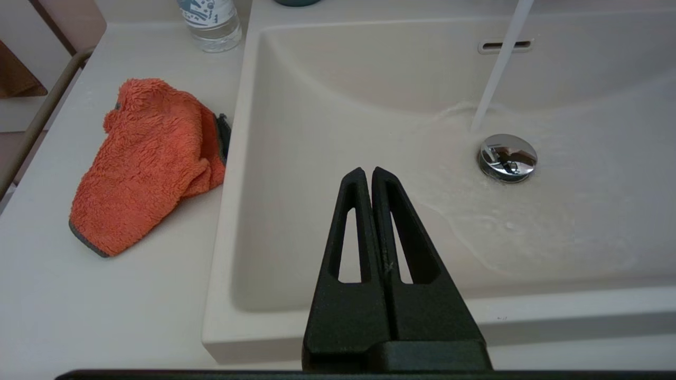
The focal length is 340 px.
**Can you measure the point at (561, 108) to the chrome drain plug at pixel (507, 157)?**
about 4.9 in

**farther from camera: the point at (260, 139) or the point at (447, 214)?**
the point at (447, 214)

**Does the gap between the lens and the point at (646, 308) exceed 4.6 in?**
yes

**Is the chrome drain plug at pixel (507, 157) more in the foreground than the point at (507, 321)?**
no

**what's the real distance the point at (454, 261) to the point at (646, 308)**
about 6.1 in

